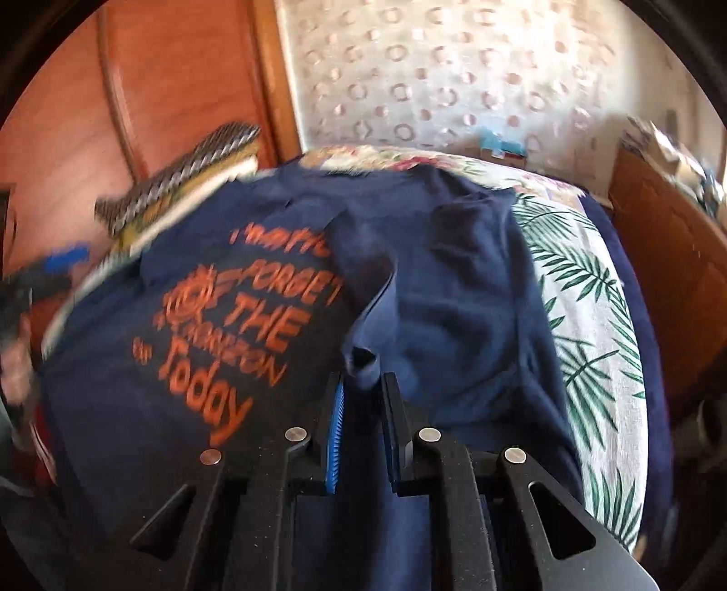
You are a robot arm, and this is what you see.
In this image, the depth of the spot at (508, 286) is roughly 0.17m.
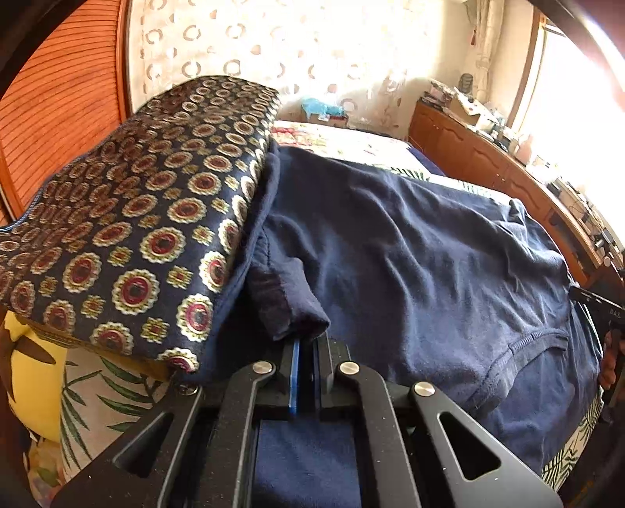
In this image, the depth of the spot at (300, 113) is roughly 1.66m.
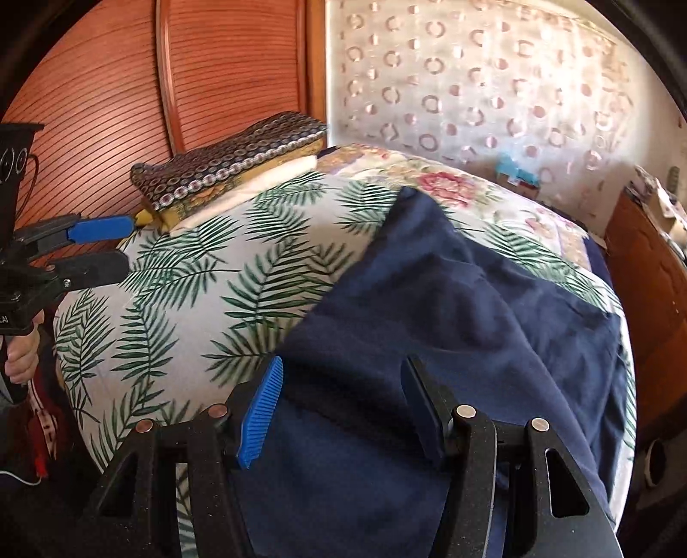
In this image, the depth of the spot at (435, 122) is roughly 1.60m.
